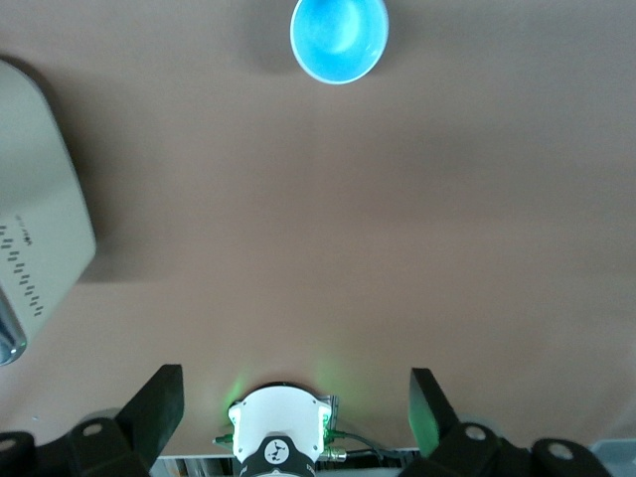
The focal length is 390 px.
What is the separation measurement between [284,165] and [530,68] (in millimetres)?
282

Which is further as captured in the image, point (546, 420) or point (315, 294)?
point (546, 420)

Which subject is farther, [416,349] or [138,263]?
[416,349]

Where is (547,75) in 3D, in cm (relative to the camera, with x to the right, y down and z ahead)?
(24.0, -17.8, 40.5)

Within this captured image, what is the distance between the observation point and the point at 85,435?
0.334 feet

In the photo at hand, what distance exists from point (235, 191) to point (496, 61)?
1.049 feet

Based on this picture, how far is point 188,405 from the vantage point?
706 millimetres

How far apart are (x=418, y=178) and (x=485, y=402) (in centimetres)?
52.0

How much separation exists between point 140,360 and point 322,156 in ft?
1.497

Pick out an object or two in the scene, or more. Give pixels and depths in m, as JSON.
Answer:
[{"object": "brighter sky-blue tumbler", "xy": [338, 38], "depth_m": 0.357}]

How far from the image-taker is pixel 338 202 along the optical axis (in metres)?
0.480

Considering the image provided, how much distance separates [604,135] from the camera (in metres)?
0.447

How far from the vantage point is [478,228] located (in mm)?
512

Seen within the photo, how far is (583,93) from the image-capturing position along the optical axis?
0.418 metres

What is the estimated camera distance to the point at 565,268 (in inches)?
22.04

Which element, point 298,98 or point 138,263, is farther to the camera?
point 138,263

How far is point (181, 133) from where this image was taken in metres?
0.423

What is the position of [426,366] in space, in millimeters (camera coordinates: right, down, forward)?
(185, 216, 672)
